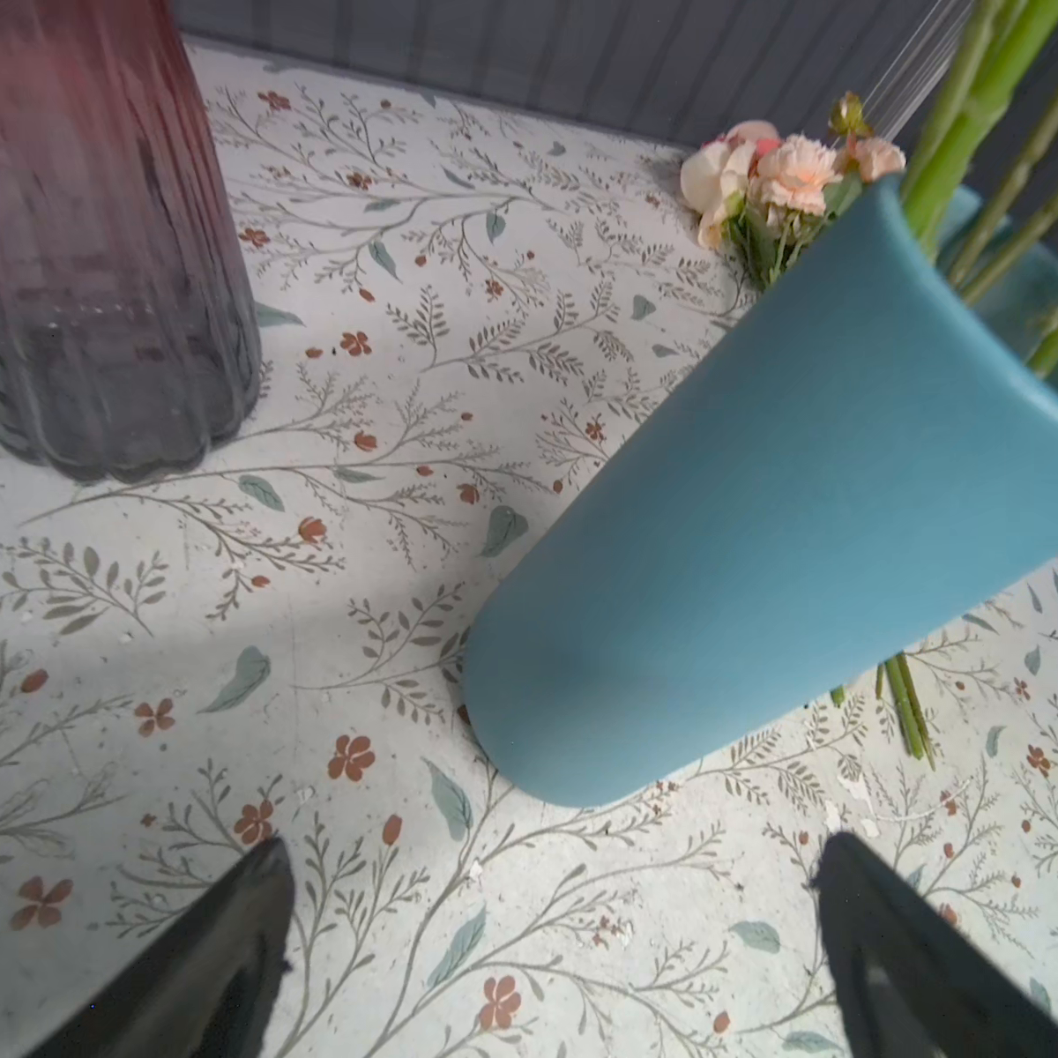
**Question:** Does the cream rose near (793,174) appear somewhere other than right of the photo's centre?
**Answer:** no

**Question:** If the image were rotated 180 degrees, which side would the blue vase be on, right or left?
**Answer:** left

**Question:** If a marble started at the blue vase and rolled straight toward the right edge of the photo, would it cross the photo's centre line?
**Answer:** no

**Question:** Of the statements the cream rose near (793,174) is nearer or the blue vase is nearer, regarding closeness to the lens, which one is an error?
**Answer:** the cream rose is nearer

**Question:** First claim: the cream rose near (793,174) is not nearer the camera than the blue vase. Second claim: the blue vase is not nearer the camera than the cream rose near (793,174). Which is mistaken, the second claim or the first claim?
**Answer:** the second claim

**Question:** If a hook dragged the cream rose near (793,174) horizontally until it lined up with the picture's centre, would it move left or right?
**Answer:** left

